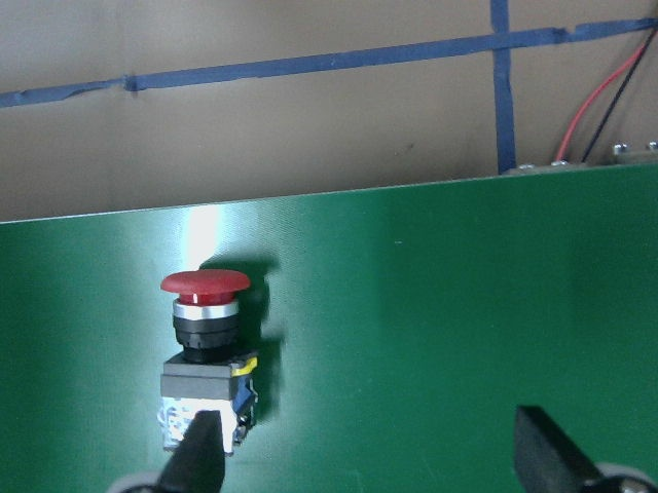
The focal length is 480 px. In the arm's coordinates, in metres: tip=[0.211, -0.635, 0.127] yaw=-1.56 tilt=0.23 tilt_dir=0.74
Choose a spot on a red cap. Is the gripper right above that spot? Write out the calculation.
Red cap: at (207, 287)
Spot straight below the gripper: (378, 377)
Gap right in the image ≈ -0.074 m
Gap up in the image ≈ 0.044 m
Image right, in the arm's axes = (cos(yaw), sin(yaw)) = (cos(-1.56), sin(-1.56)) = (0.011, -1.000)
Image up, in the arm's axes = (-sin(yaw), cos(yaw)) = (1.000, 0.011)
Move = gap right · image right + gap up · image up = -0.074 · (0.011, -1.000) + 0.044 · (1.000, 0.011) = (0.043, 0.074) m
Goal = tip + move = (0.211, -0.635) + (0.043, 0.074) = (0.254, -0.561) m
Length of the move = √(0.043² + 0.074²) = 0.086 m
Lined up (within 0.02 m)? 0.086 ≥ 0.02, so no
